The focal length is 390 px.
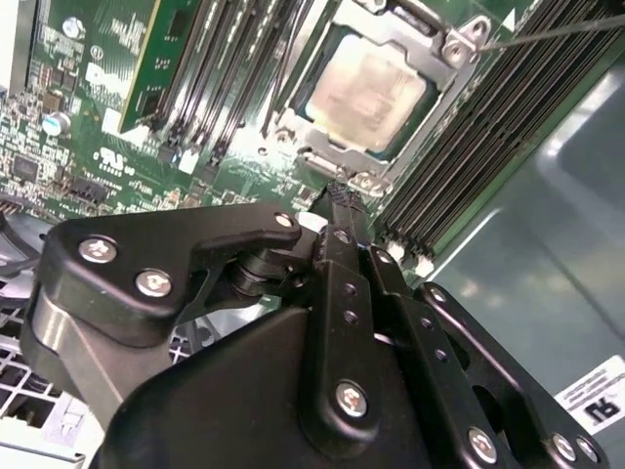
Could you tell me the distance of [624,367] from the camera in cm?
12.3

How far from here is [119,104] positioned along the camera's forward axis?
17.8cm

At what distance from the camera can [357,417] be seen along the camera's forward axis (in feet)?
0.198

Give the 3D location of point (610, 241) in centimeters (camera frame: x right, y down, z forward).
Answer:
(11.2, 0.3, 14.3)

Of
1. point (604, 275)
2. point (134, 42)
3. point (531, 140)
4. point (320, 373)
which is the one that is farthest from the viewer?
point (531, 140)

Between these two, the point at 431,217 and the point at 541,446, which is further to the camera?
the point at 431,217

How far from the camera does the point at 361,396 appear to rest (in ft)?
0.212

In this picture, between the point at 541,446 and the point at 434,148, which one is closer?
the point at 541,446

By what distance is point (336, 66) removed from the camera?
0.163 metres

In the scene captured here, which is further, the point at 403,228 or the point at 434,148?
the point at 403,228

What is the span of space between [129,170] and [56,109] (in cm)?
4.0

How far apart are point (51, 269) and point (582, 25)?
0.157 metres

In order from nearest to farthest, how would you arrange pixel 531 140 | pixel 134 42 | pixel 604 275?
pixel 604 275 < pixel 134 42 < pixel 531 140

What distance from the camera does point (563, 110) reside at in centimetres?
18.2

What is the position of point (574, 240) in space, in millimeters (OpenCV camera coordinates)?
(107, 3, 156)

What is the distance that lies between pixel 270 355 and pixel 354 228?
7.5 centimetres

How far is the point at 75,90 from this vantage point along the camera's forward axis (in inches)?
6.85

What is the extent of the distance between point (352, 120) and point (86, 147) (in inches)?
5.12

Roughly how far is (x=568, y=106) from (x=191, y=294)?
189 millimetres

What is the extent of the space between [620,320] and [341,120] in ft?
0.426

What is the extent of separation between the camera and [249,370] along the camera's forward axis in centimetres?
6.7

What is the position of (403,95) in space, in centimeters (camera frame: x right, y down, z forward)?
(4.1, -6.0, 17.0)

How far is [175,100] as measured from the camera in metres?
0.173
